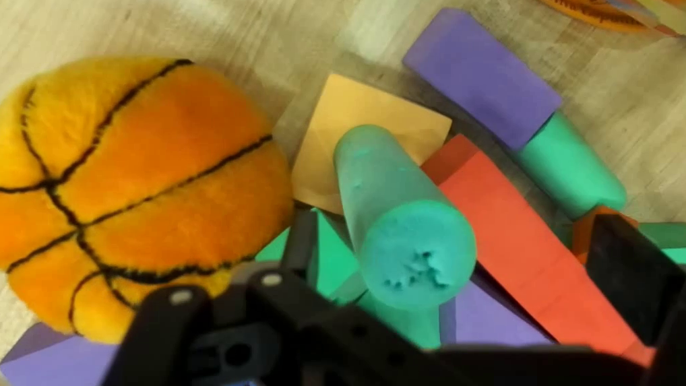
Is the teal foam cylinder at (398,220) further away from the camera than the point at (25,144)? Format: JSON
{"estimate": false}

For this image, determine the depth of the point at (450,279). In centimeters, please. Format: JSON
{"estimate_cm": 16.1}

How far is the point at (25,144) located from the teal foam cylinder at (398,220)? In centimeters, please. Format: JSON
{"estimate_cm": 14.3}

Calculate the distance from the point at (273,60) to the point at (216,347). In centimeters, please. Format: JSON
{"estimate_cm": 20.4}

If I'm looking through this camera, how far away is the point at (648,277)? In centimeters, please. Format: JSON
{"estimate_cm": 12.6}

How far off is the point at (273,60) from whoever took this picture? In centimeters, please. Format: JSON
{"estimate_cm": 28.3}

